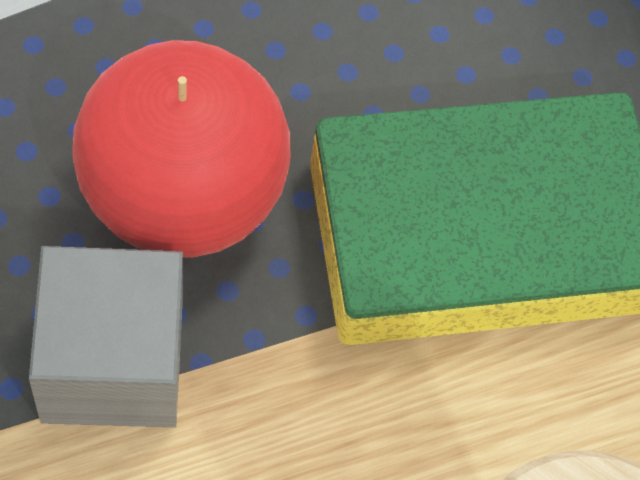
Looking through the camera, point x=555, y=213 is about 484 millimetres away.
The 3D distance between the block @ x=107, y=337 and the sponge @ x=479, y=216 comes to 127 millimetres.
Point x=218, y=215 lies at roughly 457 millimetres from the camera.
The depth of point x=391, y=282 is 469 millimetres.
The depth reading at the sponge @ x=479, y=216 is 482 millimetres.
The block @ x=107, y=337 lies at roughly 439 millimetres from the camera.
